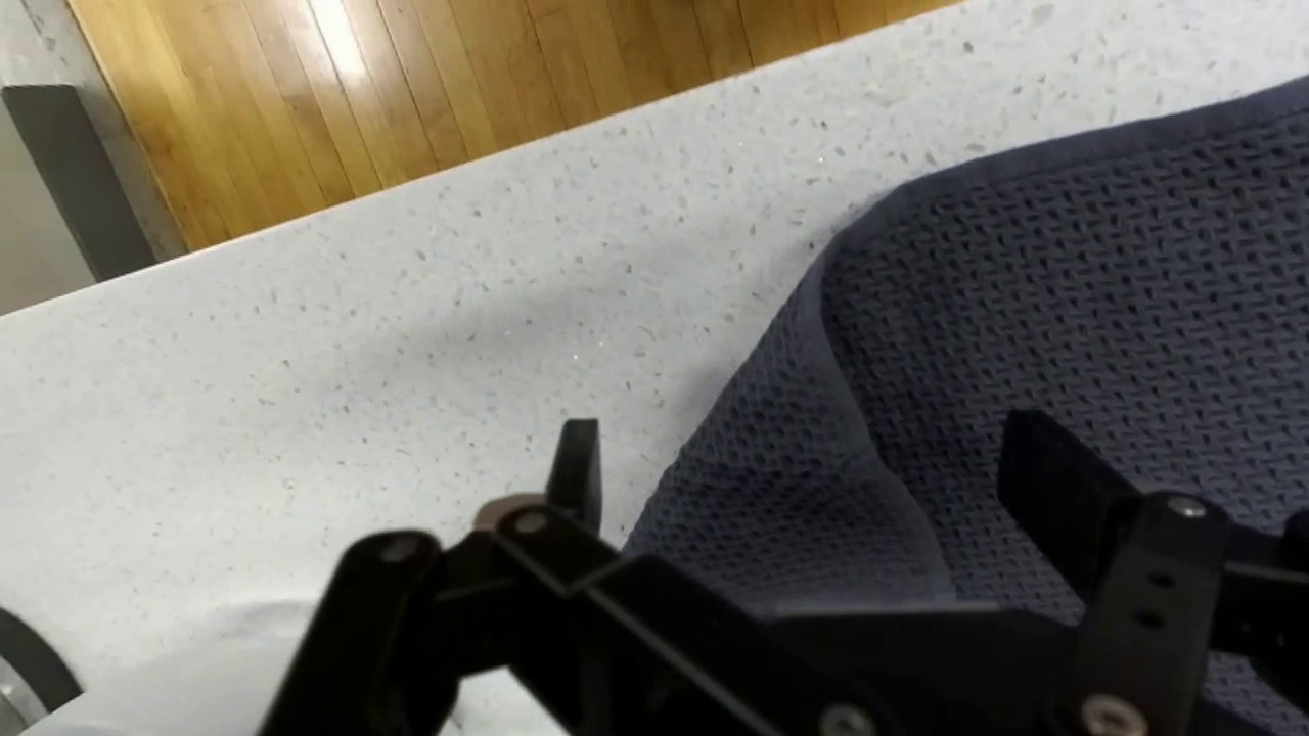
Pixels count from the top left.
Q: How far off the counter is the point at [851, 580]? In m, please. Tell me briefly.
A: Relative to the counter, the height of the point at [851, 580] is 0.017 metres.
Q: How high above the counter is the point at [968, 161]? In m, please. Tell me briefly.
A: Relative to the counter, the height of the point at [968, 161] is 0.000 metres.
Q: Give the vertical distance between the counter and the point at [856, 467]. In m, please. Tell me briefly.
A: The point at [856, 467] is 0.025 metres above the counter.
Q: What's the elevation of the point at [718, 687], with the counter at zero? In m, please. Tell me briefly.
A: The point at [718, 687] is 0.151 metres above the counter.
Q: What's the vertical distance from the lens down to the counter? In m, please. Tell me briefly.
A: The lens's height over the counter is 0.207 metres.
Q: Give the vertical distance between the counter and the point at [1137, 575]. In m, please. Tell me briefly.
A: Measured up from the counter, the point at [1137, 575] is at 0.118 metres.
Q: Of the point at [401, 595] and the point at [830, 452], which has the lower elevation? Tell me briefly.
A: Of the point at [401, 595] and the point at [830, 452], the point at [830, 452] is lower.
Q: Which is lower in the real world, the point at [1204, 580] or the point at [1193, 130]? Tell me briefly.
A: The one that's lower is the point at [1193, 130].
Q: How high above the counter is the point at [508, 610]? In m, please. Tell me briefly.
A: Relative to the counter, the height of the point at [508, 610] is 0.130 metres.
